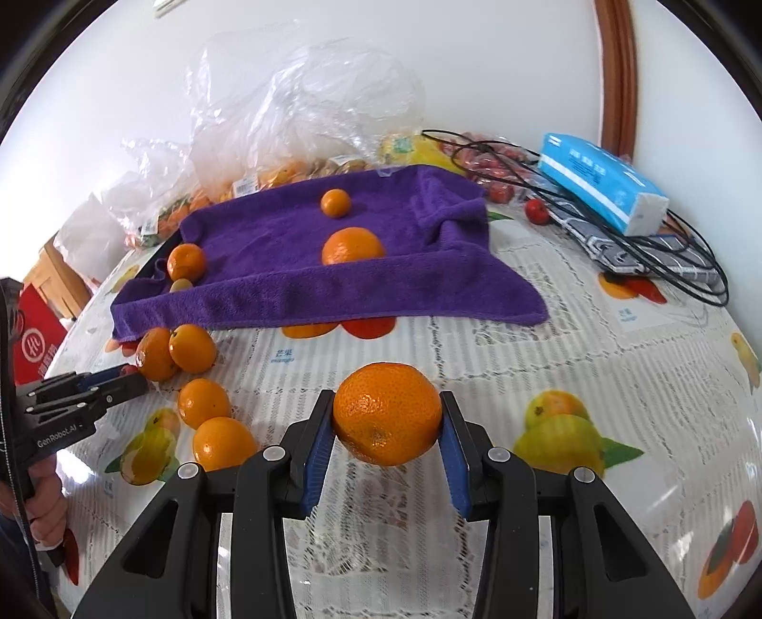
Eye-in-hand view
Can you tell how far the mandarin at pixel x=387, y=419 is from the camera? Approximately 9.1 centimeters
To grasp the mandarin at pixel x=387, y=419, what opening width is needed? Approximately 3.8 centimeters
